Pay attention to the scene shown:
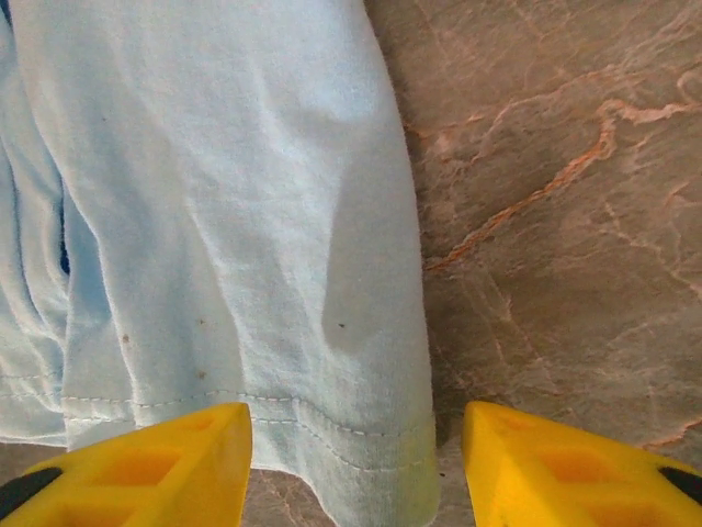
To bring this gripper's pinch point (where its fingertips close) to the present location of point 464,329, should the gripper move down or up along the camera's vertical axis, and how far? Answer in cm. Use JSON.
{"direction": "up", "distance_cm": 1.8}

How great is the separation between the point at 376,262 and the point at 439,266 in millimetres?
19

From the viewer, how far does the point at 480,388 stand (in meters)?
0.104

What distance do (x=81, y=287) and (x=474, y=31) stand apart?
0.121 meters

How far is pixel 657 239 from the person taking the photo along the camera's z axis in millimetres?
86

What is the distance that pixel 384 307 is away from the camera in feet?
0.300

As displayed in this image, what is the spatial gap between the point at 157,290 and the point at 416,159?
0.076 metres

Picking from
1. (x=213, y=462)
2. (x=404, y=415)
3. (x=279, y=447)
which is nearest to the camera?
(x=213, y=462)

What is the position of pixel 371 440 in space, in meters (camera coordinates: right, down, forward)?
(0.003, 0.039, 0.092)

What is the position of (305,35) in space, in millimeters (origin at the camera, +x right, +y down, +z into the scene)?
(-11, -49, 93)

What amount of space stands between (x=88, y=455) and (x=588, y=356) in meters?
0.099

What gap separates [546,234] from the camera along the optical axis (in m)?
0.094

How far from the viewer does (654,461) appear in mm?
65

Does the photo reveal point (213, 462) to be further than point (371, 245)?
No

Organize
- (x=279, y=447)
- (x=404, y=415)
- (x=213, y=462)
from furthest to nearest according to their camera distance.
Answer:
(x=279, y=447)
(x=404, y=415)
(x=213, y=462)

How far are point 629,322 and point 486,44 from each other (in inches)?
2.62

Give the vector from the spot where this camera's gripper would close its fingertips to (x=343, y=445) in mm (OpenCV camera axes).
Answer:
(-3, 6, 2)

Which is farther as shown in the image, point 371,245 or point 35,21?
point 35,21

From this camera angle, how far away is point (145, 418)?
113mm

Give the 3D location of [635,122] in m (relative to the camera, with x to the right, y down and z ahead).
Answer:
(0.056, -0.027, 0.085)

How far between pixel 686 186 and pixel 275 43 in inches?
3.58

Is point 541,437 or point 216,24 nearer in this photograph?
point 541,437

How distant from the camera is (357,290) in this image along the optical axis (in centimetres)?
9.3

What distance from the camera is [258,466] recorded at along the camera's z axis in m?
0.119

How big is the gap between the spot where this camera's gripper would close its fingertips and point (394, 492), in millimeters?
18

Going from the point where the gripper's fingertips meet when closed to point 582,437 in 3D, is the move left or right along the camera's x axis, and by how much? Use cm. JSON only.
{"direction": "right", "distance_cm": 3.8}

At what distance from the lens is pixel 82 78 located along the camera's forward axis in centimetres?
11.4
